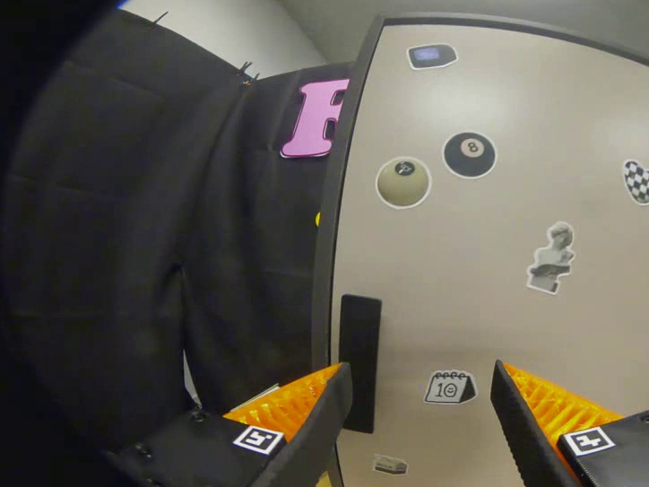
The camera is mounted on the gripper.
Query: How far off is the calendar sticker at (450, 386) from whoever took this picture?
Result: around 20.3 centimeters
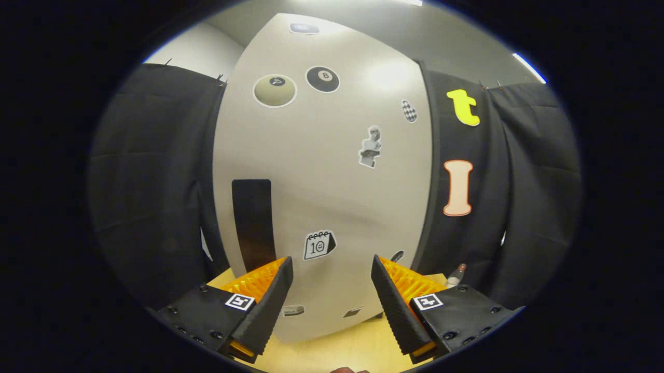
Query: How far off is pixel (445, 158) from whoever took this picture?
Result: around 60.0 centimeters
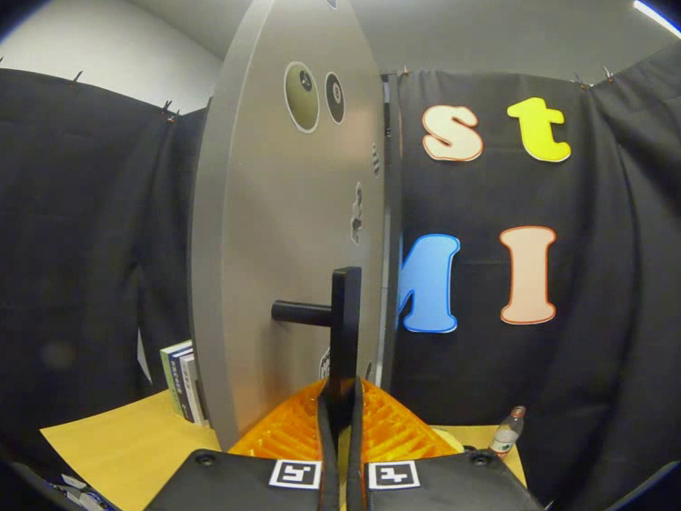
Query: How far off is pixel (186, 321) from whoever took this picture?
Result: around 86.9 centimeters
